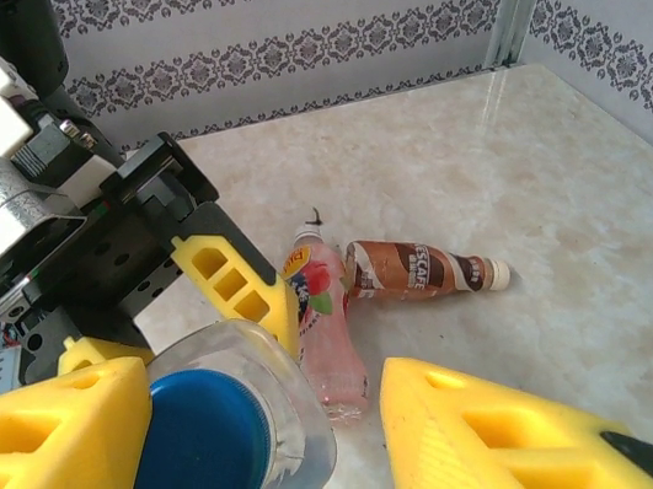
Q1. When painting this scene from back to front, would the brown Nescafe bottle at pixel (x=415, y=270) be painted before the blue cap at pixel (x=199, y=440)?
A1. yes

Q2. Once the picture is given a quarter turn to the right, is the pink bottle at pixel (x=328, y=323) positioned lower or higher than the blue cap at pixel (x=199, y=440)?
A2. lower

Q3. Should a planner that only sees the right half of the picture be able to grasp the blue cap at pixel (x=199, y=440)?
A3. no

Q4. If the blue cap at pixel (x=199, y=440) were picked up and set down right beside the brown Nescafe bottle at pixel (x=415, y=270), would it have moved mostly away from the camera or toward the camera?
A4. away from the camera

